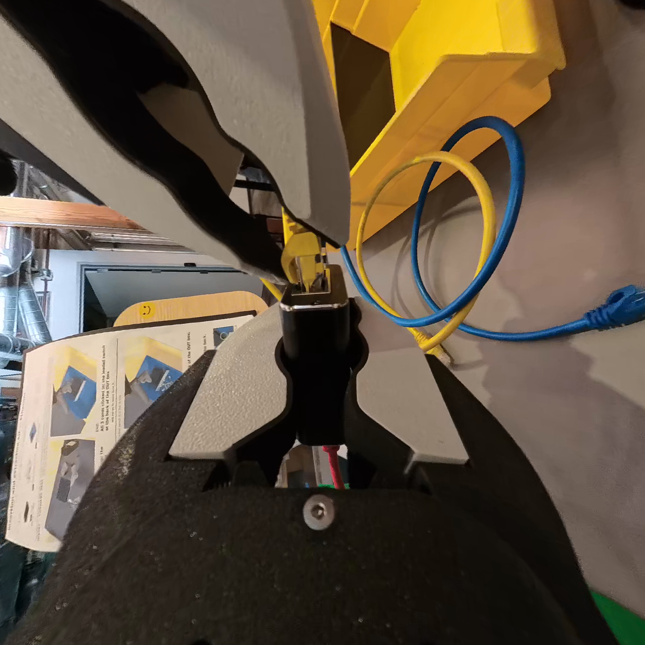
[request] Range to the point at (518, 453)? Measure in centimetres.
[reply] 6.4 centimetres
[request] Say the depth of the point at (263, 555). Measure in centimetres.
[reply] 4.4 centimetres
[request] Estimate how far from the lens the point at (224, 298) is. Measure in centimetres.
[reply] 41.4 centimetres
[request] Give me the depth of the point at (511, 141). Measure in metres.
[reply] 0.135 metres
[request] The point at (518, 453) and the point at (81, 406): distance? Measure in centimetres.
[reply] 51.0 centimetres
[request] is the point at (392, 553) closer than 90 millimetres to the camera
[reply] Yep
